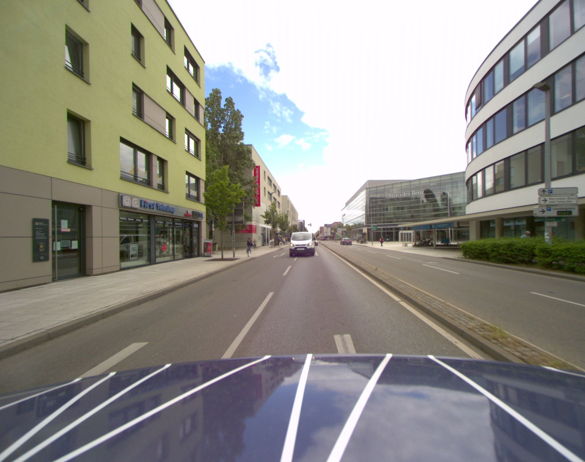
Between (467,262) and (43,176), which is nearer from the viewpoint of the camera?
(43,176)

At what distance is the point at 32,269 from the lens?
788 cm

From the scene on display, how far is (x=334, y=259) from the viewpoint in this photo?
18009mm

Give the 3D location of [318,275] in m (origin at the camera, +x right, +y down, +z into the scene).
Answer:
(1.14, 1.86, 9.73)

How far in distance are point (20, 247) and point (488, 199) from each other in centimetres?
2571

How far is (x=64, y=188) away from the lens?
8897 mm

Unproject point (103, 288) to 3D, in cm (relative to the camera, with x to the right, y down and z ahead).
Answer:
(-622, 194, 830)

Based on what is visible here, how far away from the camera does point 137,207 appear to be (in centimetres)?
1209

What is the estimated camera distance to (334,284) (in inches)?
340

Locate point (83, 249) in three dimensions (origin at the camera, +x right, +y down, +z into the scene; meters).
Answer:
(-7.94, 0.71, 9.69)

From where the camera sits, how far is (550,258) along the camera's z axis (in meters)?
8.75

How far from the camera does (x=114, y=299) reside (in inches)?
274

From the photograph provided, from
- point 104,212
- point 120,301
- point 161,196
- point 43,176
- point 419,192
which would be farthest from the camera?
point 419,192

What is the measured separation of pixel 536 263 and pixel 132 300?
17.1 m

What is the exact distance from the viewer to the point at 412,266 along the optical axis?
13.5 meters

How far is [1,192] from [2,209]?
18.3 inches

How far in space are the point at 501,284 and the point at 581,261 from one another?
8.81 feet

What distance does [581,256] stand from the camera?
7.77m

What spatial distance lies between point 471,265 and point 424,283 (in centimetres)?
791

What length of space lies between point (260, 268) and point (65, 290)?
7578mm

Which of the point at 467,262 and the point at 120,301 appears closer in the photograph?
the point at 120,301

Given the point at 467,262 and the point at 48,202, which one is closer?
the point at 48,202

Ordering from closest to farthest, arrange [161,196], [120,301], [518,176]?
[120,301], [161,196], [518,176]
